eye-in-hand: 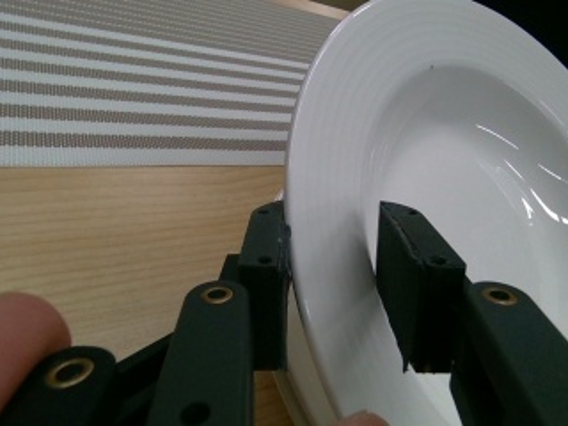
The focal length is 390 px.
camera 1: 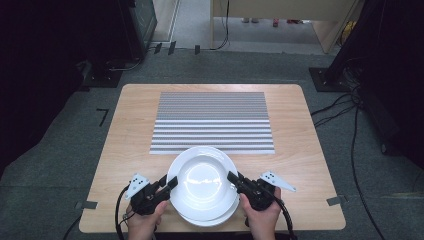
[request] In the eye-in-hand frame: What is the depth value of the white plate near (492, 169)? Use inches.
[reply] 7.2 inches.
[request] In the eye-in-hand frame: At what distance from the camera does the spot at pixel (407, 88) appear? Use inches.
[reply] 5.8 inches.
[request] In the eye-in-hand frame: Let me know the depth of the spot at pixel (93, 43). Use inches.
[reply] 10.8 inches.
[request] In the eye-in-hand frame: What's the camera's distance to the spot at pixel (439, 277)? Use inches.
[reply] 2.8 inches.
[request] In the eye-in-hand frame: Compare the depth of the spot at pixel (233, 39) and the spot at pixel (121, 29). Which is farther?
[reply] The spot at pixel (233, 39).
